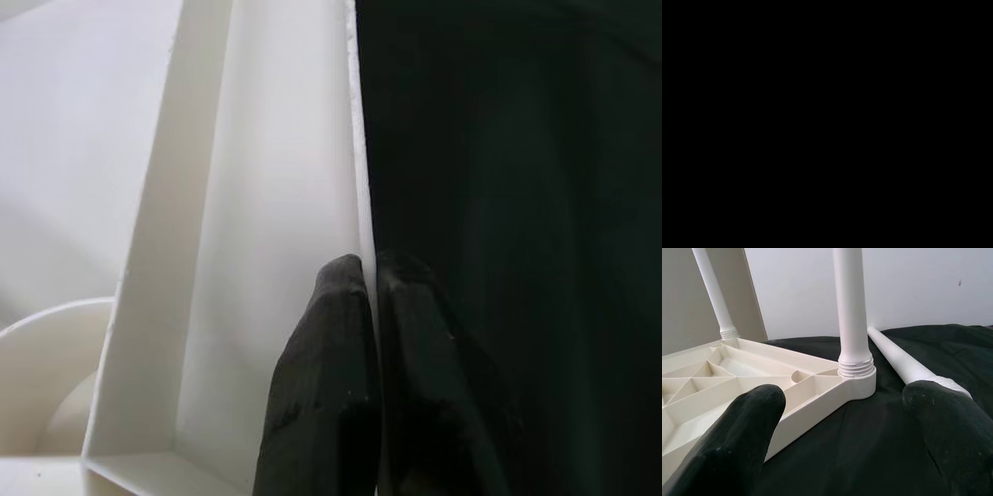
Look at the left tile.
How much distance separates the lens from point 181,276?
125 mm

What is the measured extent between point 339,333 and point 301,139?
4.05 inches

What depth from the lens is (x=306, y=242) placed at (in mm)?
133

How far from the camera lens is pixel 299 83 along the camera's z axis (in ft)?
0.546

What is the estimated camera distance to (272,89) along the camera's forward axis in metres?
0.172

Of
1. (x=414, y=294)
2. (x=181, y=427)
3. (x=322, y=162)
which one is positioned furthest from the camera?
(x=322, y=162)

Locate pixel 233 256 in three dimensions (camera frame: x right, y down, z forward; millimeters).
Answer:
(-33, 3, 137)

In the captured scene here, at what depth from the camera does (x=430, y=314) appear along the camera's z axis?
0.067 m

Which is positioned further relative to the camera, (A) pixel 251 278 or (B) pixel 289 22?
(B) pixel 289 22

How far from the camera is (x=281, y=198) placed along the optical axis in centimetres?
14.2

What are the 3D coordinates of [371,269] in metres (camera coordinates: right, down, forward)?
(0.008, 0.005, 0.090)

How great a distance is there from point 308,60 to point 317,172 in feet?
0.187

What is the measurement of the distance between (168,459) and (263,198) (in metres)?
0.082

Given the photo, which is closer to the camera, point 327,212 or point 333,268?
point 333,268

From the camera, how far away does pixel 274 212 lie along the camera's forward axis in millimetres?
141

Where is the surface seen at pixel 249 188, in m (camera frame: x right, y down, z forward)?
(-0.030, -0.020, 0.148)

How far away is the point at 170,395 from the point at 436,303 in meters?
0.080

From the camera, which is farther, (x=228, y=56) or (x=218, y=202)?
(x=228, y=56)

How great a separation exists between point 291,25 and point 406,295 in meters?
0.156

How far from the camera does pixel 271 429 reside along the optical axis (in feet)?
0.207

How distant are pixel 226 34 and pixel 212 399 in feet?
0.533

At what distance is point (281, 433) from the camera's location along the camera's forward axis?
6.0 cm

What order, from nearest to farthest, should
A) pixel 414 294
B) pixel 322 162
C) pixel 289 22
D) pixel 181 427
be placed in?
pixel 414 294
pixel 181 427
pixel 322 162
pixel 289 22
